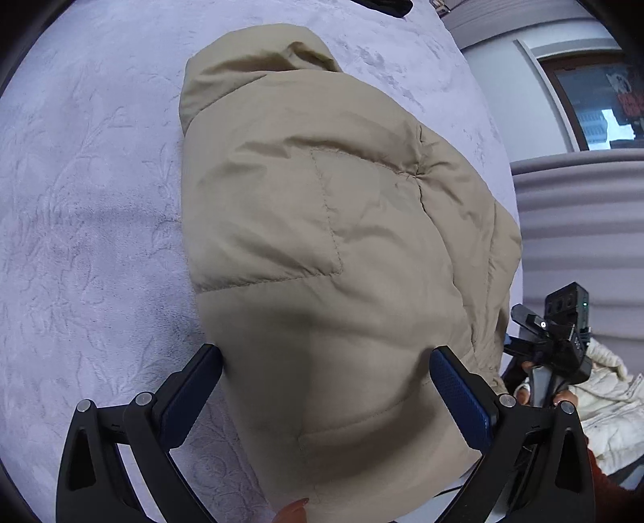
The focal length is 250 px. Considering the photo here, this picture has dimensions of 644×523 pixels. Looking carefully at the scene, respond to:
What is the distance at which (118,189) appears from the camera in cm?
11.6

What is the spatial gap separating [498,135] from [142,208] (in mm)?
852

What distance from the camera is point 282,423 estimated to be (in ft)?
0.34

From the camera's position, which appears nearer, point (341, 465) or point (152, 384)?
point (341, 465)

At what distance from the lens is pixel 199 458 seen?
13.5 cm

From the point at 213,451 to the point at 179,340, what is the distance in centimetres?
9.3

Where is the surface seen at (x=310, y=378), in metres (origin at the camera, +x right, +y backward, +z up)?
(-0.006, -0.102, -0.046)

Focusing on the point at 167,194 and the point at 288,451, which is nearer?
the point at 288,451

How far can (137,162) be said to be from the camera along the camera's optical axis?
12.3 cm

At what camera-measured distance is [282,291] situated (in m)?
0.10

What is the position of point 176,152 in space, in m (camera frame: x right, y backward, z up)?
(-0.107, -0.141, 0.088)

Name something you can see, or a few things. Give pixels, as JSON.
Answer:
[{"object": "beige puffer jacket", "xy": [334, 250]}]

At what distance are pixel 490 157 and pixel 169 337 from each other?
0.70 metres

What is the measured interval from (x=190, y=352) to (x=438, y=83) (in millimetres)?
595

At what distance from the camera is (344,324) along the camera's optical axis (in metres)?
0.10

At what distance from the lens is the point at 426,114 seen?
0.31 m

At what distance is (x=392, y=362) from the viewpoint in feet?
0.36
